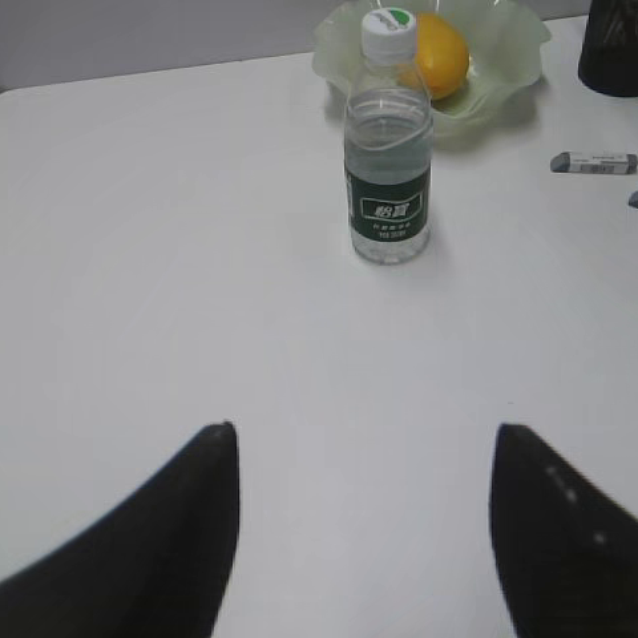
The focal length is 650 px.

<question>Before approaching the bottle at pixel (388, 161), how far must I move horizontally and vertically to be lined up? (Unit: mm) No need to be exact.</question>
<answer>21 to the right, then 7 up</answer>
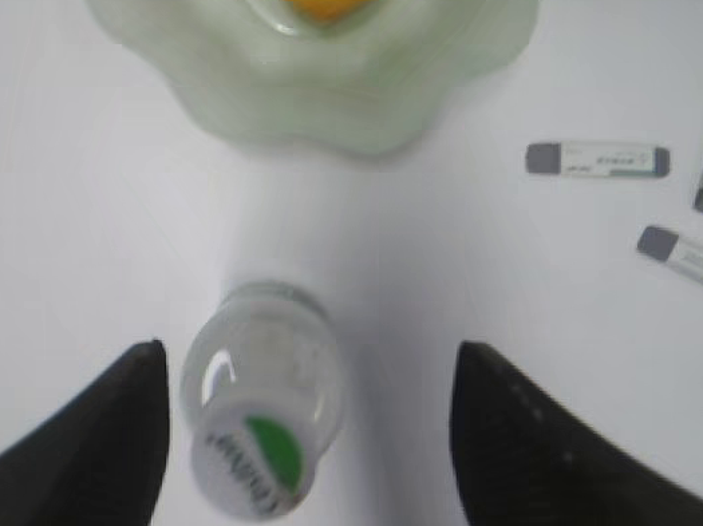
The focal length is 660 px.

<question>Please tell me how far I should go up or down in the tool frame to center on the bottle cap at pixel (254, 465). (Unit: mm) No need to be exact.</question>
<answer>40 down</answer>
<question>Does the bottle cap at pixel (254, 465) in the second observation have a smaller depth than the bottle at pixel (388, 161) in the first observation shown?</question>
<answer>yes</answer>
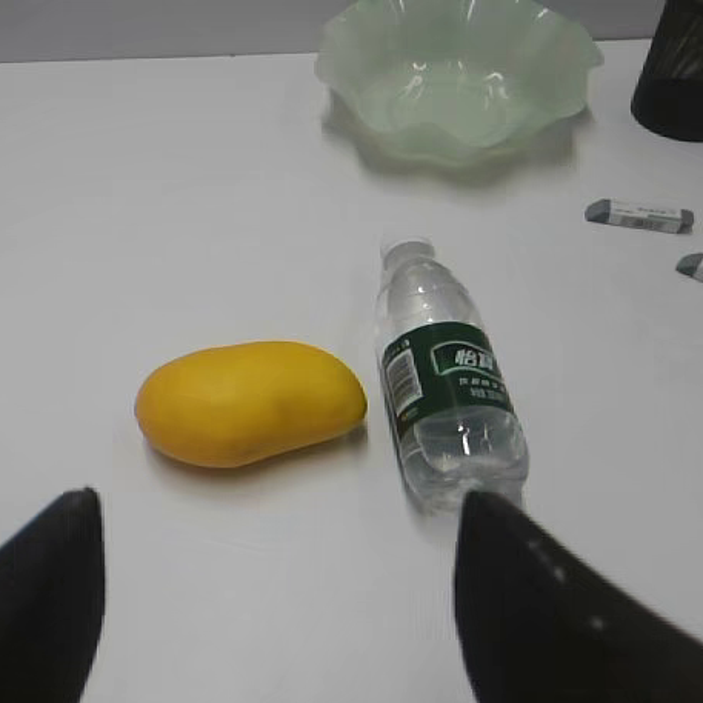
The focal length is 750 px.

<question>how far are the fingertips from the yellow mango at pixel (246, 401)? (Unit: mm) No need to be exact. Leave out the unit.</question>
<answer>251</answer>
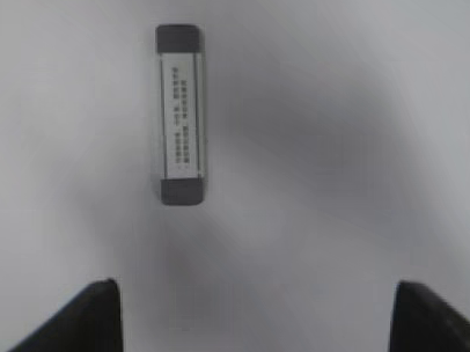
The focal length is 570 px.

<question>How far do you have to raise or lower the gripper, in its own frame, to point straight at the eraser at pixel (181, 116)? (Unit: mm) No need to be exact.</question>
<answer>22 up</answer>
